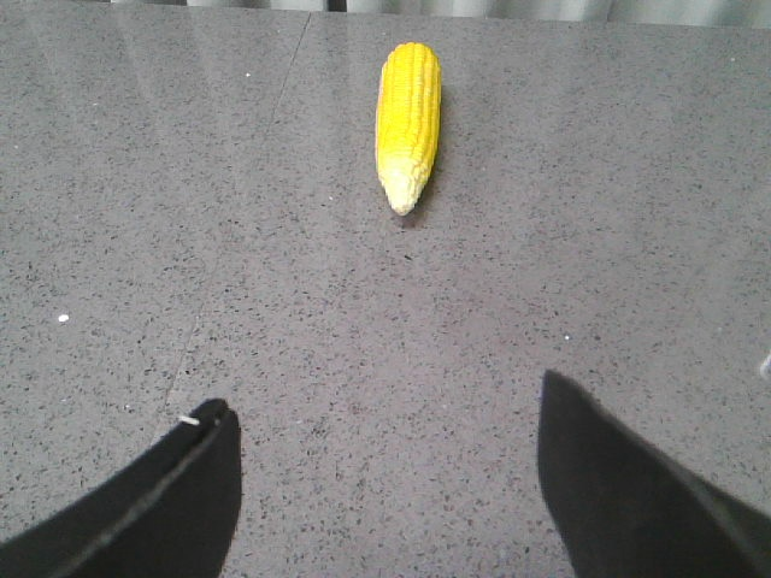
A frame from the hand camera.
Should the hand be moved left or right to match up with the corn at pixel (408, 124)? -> Right
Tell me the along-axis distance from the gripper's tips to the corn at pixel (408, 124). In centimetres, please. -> 33.4 centimetres
